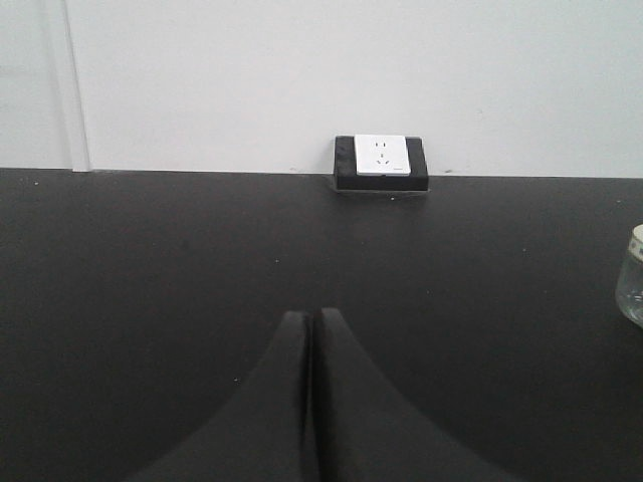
Distance the end effector must still advance to draw even with the cream-white knobbed lid?
Answer:
29.2 cm more.
What side-to-side motion aligns the claw with the cream-white knobbed lid?
Answer:
Approximately 28.9 cm to the right.
